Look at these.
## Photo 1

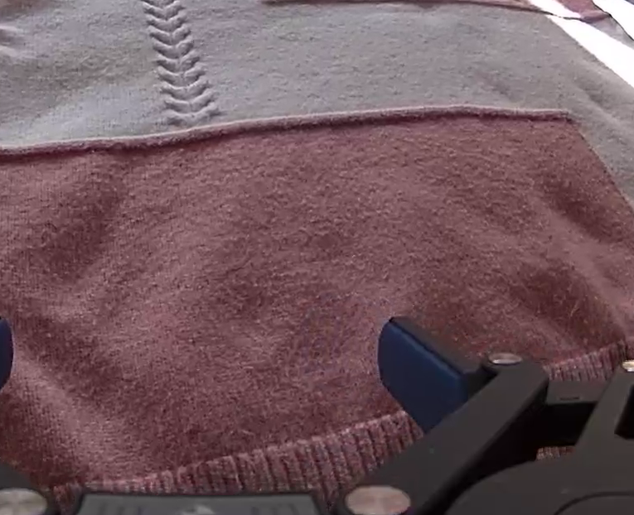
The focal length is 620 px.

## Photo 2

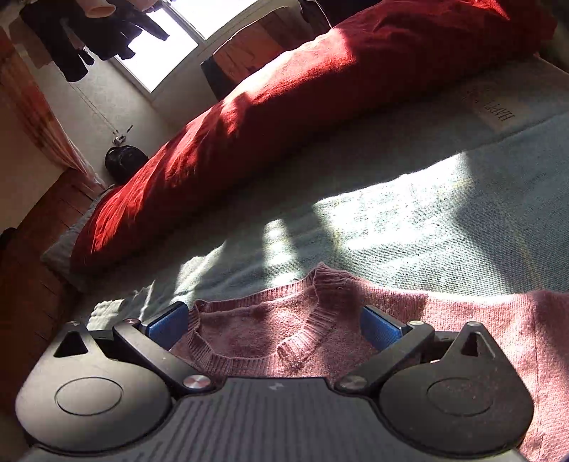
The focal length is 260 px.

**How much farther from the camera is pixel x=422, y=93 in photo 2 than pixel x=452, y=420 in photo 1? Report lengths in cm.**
22 centimeters

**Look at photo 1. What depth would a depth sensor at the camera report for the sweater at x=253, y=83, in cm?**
about 26 centimeters

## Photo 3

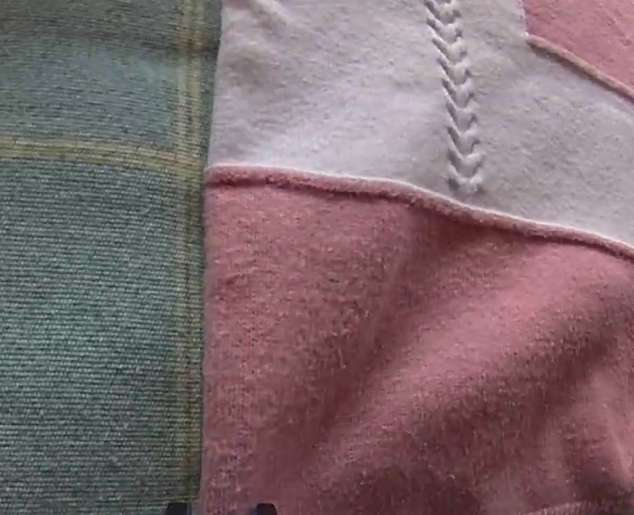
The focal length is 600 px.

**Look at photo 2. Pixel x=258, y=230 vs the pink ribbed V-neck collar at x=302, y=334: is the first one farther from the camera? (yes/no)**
yes

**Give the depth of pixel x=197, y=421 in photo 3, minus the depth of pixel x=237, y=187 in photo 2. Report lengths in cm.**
-33 centimeters

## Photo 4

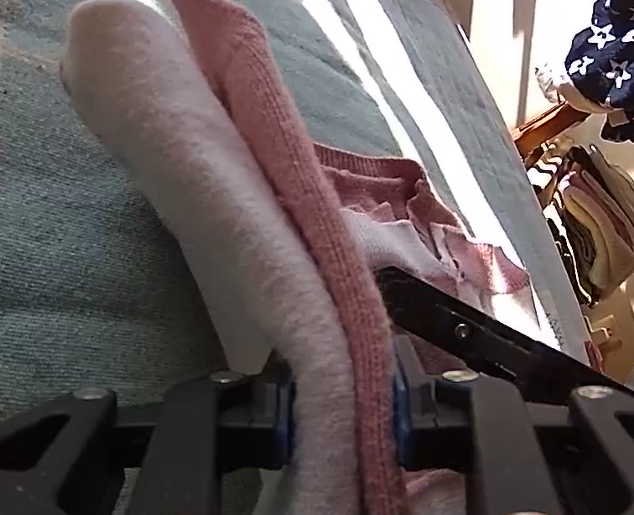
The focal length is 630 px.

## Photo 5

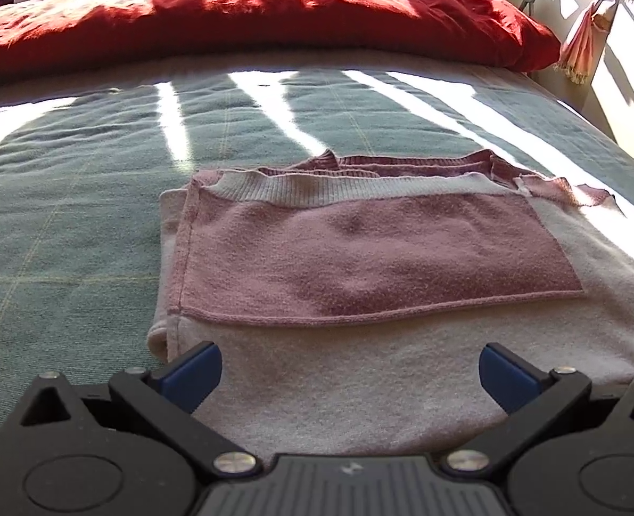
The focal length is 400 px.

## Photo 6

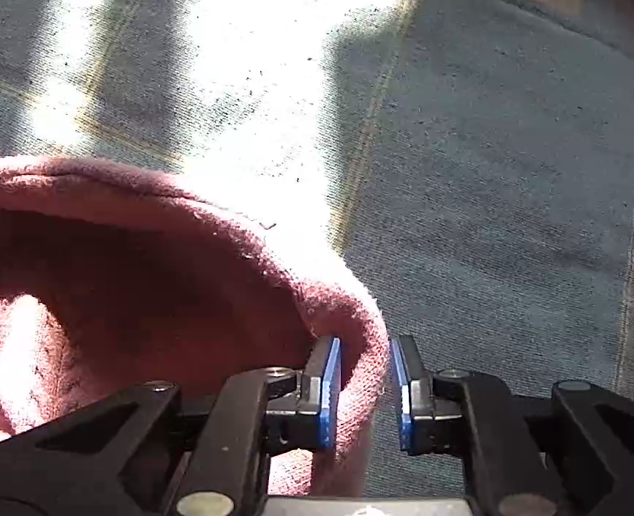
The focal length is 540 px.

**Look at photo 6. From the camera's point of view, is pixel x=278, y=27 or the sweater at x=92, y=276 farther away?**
pixel x=278, y=27

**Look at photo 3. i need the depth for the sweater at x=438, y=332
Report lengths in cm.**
about 22 centimeters

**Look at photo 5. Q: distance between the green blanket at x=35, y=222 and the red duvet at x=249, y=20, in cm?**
about 58 centimeters

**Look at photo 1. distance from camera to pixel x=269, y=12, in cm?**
about 30 centimeters

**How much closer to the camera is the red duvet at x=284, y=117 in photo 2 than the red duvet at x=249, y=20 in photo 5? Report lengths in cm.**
29 centimeters

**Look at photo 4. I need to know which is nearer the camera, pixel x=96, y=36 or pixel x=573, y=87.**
pixel x=96, y=36

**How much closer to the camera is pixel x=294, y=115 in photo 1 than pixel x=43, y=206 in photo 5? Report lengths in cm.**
7 centimeters

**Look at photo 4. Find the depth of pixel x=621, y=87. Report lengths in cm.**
about 107 centimeters

